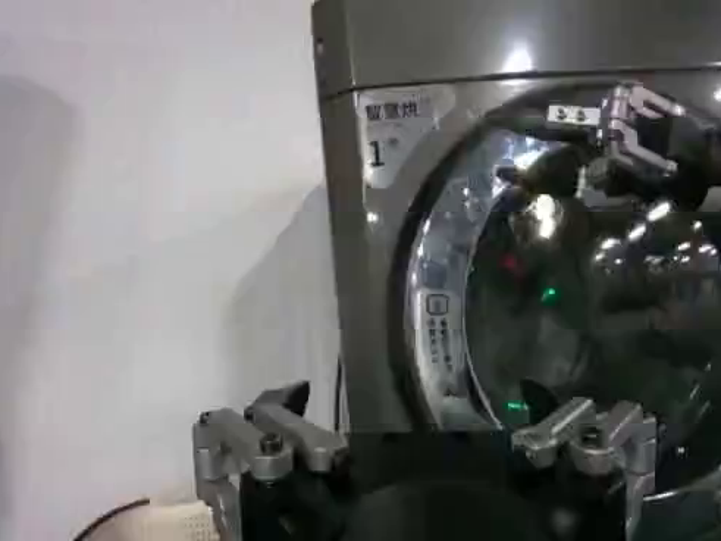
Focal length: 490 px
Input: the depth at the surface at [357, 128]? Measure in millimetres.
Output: 612 mm
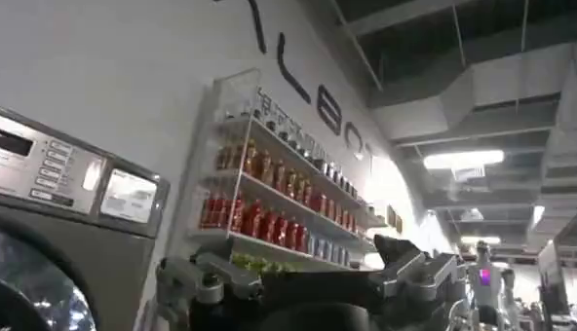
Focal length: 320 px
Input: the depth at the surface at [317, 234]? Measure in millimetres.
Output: 2737 mm
